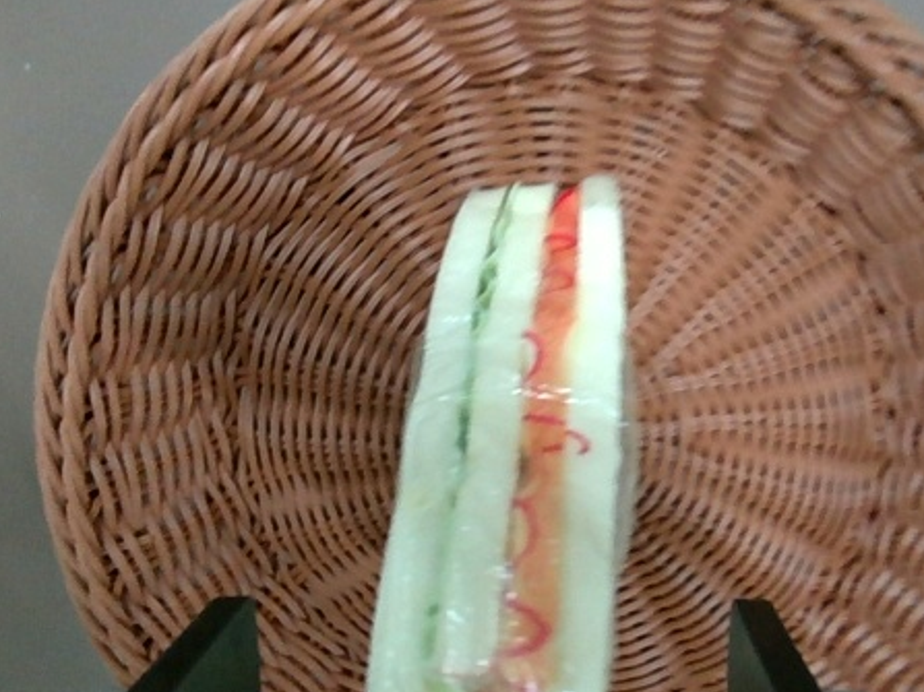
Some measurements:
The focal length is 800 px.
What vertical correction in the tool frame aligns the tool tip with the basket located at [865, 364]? up: 32 mm
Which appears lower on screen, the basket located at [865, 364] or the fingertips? the fingertips
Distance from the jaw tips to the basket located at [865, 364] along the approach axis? 102 mm
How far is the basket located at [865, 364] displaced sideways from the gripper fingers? right: 112 mm
